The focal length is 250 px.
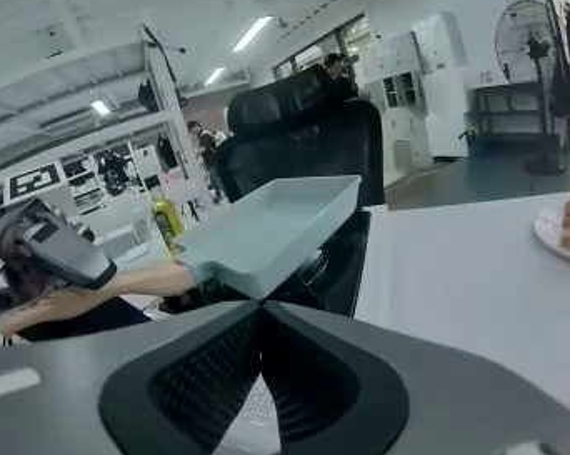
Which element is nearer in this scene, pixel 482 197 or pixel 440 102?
pixel 482 197

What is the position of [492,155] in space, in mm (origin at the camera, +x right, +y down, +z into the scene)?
(2301, -688, 2287)

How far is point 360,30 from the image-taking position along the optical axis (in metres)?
3.269

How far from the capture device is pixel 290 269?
225 millimetres

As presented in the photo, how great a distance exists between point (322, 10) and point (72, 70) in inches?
165.89

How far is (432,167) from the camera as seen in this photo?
278.5cm

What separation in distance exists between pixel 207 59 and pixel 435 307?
460.6 cm

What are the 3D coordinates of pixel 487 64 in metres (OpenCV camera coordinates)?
(2.353, -1.715, 2.057)

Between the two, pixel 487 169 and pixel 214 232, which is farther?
pixel 487 169

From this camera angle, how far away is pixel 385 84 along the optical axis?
293.4 cm

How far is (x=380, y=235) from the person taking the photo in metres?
0.301

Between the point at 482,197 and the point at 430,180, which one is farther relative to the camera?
the point at 430,180

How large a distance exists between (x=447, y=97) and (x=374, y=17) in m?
1.747

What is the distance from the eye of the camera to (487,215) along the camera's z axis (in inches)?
14.94

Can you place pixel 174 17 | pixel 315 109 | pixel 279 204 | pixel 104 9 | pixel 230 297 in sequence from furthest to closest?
pixel 174 17 → pixel 104 9 → pixel 315 109 → pixel 279 204 → pixel 230 297

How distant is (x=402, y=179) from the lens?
106.48 inches

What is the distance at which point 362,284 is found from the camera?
0.758 ft

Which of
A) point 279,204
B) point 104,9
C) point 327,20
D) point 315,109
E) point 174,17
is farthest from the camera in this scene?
point 327,20

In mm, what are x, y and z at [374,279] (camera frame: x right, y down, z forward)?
(85, 51, 239)

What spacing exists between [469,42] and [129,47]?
3403 mm

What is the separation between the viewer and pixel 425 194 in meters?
2.171

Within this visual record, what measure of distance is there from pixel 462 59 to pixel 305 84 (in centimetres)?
291.0

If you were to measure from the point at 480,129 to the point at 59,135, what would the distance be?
643.7cm
